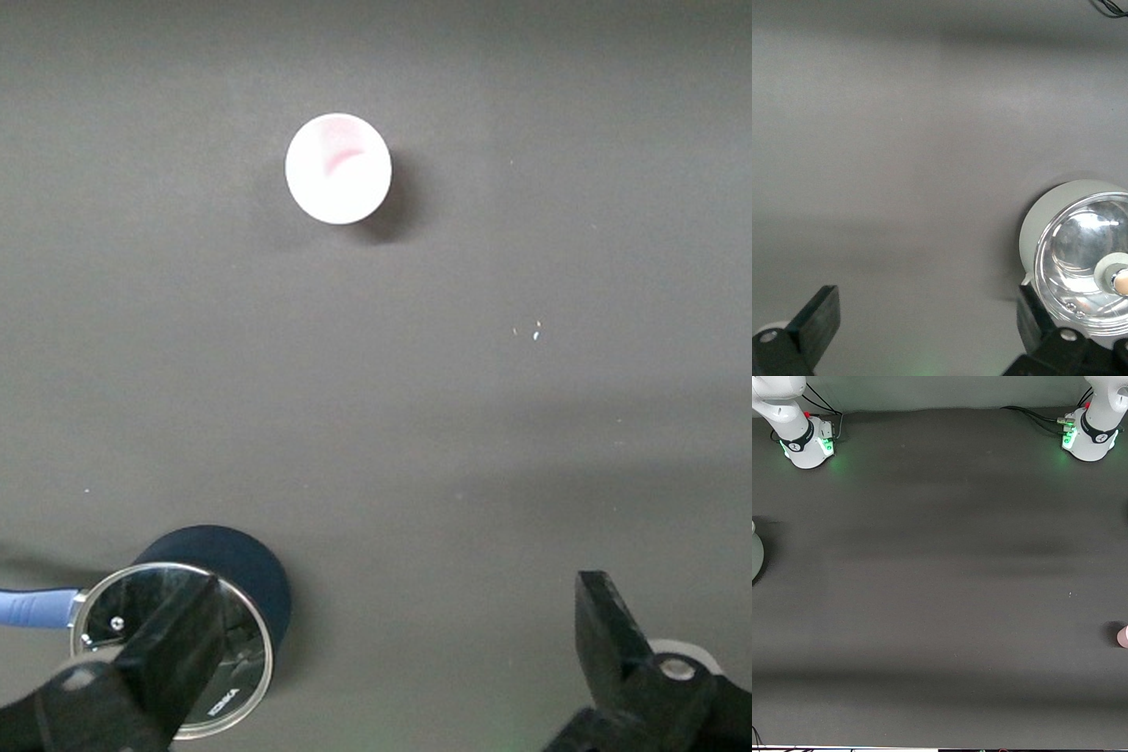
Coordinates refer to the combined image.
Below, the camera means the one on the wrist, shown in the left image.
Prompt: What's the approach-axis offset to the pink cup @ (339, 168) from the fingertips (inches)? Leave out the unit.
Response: 11.9

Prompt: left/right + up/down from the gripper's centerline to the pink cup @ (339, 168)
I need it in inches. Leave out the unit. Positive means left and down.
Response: [2.5, -7.7]

